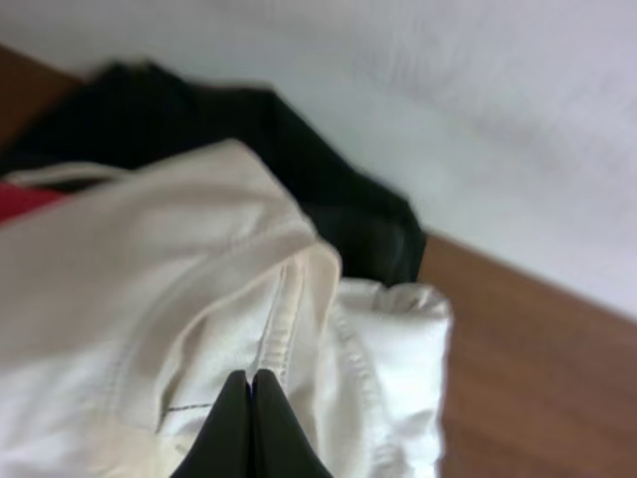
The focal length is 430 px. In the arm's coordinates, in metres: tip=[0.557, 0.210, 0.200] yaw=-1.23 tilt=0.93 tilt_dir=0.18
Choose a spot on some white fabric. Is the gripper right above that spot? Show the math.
White fabric: at (49, 333)
Spot straight below the gripper: (184, 431)
Gap right in the image ≈ -0.062 m
Gap up in the image ≈ 0.026 m
Image right, in the arm's axes = (cos(yaw), sin(yaw)) = (cos(-1.23), sin(-1.23)) = (0.334, -0.942)
Image up, in the arm's axes = (-sin(yaw), cos(yaw)) = (0.942, 0.334)
Move = gap right × image right + gap up × image up = -0.062 × (0.334, -0.942) + 0.026 × (0.942, 0.334) = (0.004, 0.067) m
New position = tip + move = (0.557, 0.210) + (0.004, 0.067) = (0.561, 0.277) m
Distance to move = √(0.004² + 0.067²) = 0.067 m
Lined up (within 0.02 m)? 0.067 ≥ 0.02, so no
